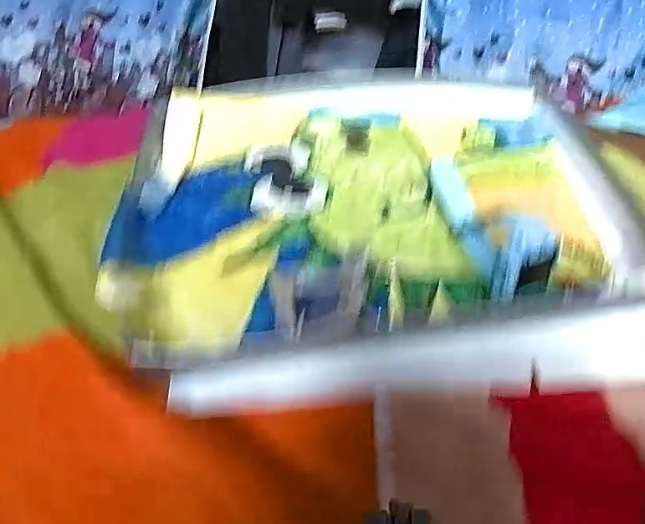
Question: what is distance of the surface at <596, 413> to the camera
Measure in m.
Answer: approx. 0.290m

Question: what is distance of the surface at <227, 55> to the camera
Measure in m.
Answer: approx. 1.044m

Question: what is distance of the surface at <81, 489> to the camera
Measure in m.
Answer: approx. 0.218m

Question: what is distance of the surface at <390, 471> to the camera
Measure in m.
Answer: approx. 0.256m

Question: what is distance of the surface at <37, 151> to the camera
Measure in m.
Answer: approx. 0.478m

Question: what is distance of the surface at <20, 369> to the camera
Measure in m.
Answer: approx. 0.273m

